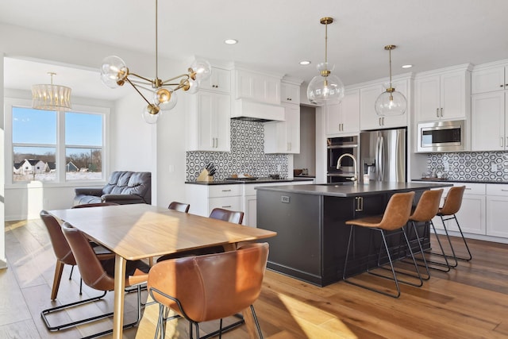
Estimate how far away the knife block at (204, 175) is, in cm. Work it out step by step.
Opposite edges: (196, 178), (213, 178)
Actual size ≈ 25.4 cm
Apparent size = 213 - 196 = 17 px
Focal length ≈ 350 px
Distance = focal length · actual size / apparent size = 350 · 25.4 / 17 = 522.9 cm
